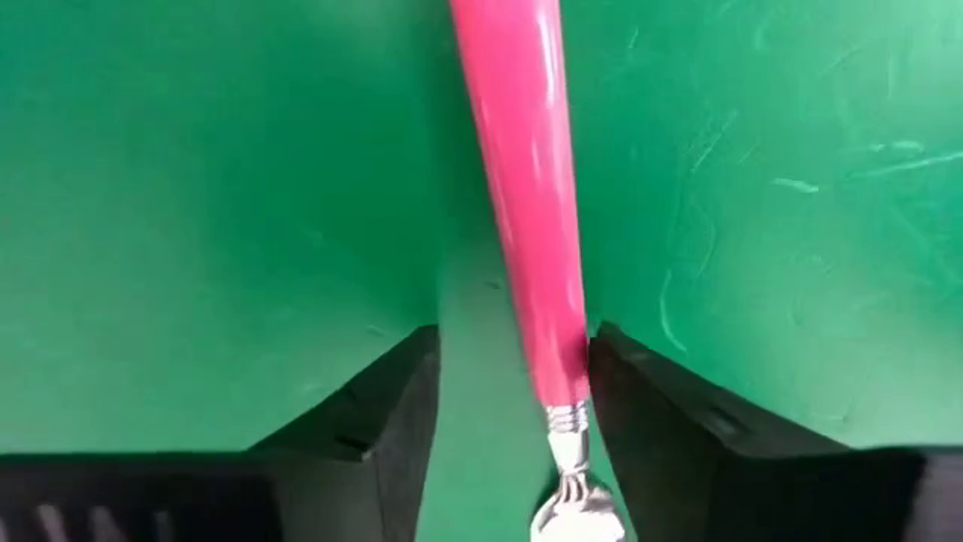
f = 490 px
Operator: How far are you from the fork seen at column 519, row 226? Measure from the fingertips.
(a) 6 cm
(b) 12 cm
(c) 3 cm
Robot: (c) 3 cm
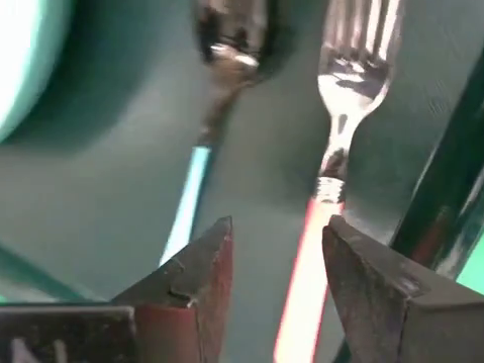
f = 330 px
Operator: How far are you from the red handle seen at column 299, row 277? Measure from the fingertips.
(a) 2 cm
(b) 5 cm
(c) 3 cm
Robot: (b) 5 cm
